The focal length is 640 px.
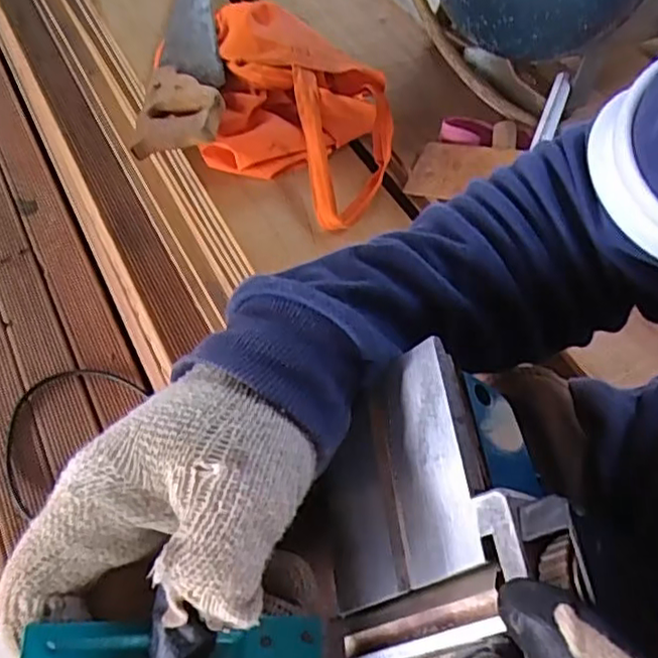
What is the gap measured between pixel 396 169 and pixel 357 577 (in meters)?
0.571

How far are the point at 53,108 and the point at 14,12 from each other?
437mm

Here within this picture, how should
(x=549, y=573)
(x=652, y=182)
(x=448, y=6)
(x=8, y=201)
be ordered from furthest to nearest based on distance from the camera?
(x=8, y=201) → (x=448, y=6) → (x=652, y=182) → (x=549, y=573)

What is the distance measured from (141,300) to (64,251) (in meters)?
0.271

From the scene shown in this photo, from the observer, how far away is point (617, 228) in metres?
0.304

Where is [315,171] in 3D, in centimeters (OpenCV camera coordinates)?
(-1.4, -17.0, 68.8)

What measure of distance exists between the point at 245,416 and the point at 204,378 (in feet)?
0.094

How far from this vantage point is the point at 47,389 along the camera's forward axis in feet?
2.870

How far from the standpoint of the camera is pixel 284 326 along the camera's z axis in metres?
0.259

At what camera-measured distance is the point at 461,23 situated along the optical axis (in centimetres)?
79.1

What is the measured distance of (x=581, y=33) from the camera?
67.5cm

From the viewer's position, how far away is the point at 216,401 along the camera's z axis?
0.233 metres

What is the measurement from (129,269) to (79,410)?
0.652 feet

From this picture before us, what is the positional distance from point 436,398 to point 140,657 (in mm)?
134

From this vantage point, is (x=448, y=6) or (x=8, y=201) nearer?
(x=448, y=6)

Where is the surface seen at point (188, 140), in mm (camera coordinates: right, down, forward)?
(-150, -201, 681)

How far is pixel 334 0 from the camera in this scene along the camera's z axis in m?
0.963

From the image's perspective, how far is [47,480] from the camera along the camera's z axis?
79.4 cm

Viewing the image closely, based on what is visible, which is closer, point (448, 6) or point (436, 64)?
point (448, 6)

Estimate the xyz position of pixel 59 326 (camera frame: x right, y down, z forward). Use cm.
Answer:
(-39.1, -0.3, 93.4)

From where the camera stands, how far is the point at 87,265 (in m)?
1.012

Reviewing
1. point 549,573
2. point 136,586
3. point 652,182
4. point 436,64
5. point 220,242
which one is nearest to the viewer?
point 549,573

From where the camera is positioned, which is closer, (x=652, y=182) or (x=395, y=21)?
(x=652, y=182)
